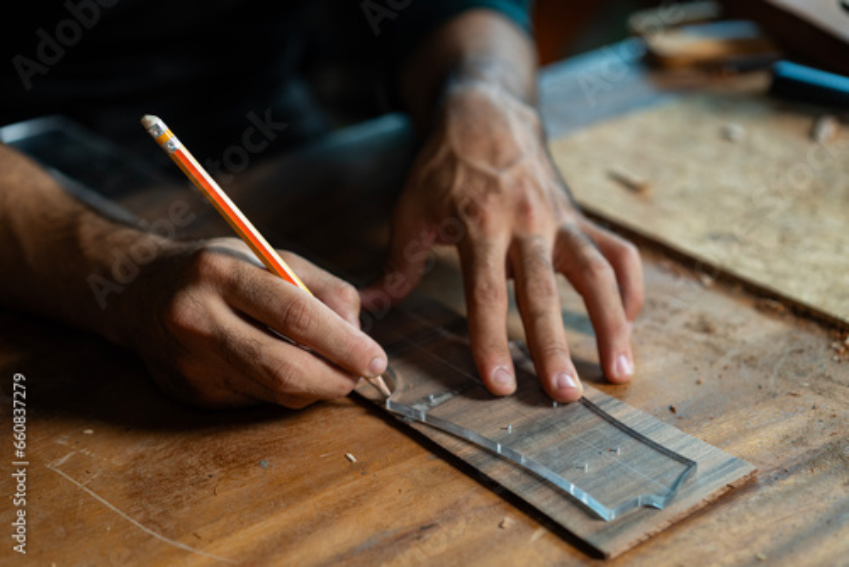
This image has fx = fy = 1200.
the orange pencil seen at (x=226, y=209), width 0.8 cm
